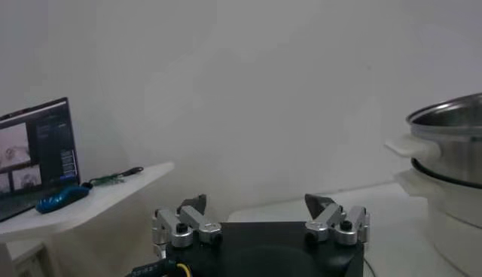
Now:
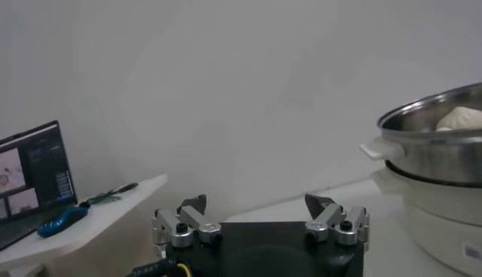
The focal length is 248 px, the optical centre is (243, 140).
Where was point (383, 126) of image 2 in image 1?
[414, 122]
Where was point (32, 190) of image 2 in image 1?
[37, 166]
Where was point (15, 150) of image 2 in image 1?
[23, 124]
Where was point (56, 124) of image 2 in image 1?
[66, 101]
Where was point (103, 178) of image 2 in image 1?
[108, 161]
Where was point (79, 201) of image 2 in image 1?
[82, 181]
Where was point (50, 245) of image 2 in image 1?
[48, 221]
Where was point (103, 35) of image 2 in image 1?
[120, 14]
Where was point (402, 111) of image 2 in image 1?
[432, 110]
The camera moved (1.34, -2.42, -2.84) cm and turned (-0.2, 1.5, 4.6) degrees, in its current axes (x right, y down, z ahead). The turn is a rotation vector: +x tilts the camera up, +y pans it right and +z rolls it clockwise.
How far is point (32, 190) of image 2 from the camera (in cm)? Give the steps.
Same point in image 1: (37, 166)
Lens distortion: small
With the camera's turn undone = (37, 166) rotated by (0.2, -1.5, -4.6) degrees = (29, 183)
Shift in y = 183 - 190 = -7 px, too small to triangulate
Depth by eye: about 71.4 cm
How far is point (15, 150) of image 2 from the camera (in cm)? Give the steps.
Same point in image 1: (23, 124)
Lens distortion: small
With the camera's turn undone = (23, 124) rotated by (0.2, -1.5, -4.6) degrees = (10, 141)
Shift in y = 141 - 150 = -9 px, too small to triangulate
Depth by eye: about 72.7 cm
